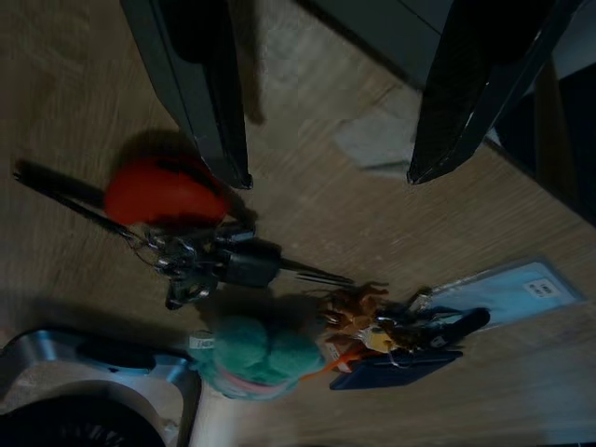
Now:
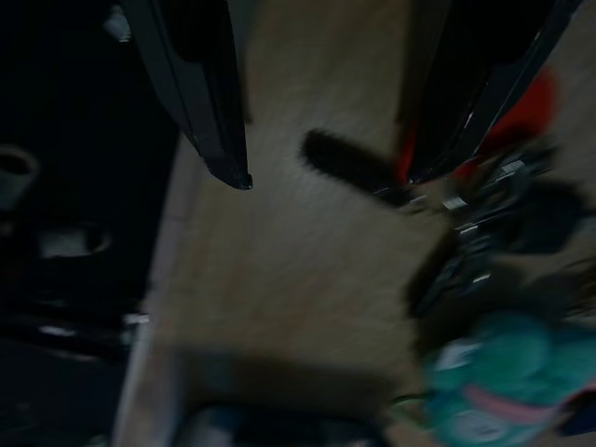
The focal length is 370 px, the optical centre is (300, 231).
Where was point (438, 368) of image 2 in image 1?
[190, 347]
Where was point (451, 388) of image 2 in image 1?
[205, 360]
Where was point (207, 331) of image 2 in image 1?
[19, 282]
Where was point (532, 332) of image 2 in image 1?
[248, 340]
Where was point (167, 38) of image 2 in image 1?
on the gripper
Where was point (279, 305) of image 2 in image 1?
[72, 277]
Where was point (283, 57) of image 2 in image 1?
out of view
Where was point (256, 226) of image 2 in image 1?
[23, 224]
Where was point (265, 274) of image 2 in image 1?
[49, 255]
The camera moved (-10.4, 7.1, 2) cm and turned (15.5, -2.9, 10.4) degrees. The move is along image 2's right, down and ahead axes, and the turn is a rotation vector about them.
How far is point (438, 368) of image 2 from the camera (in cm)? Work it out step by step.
Match in image 1: (190, 347)
Lens distortion: small
With the camera's turn undone = (190, 347) rotated by (-15.5, 2.9, -10.4) degrees = (231, 487)
Parallax in x = 231 - 438 = -207 px
Pixels from centre = 231 - 300 = -69 px
Depth = (focal length * move right - pixels from centre * move ahead) / parallax = (370 * (-10.4) - (-69) * 2) / (-207) = (-3848 - (-138)) / (-207) = -3710 / (-207) = 17.9 cm
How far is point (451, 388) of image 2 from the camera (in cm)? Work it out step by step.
Match in image 1: (205, 360)
Lens distortion: small
With the camera's turn undone = (205, 360) rotated by (-15.5, 2.9, -10.4) degrees = (250, 501)
Parallax in x = 250 - 451 = -201 px
Pixels from centre = 250 - 300 = -50 px
Depth = (focal length * move right - pixels from centre * move ahead) / parallax = (370 * (-10.4) - (-50) * 2) / (-201) = (-3848 - (-100)) / (-201) = -3748 / (-201) = 18.6 cm
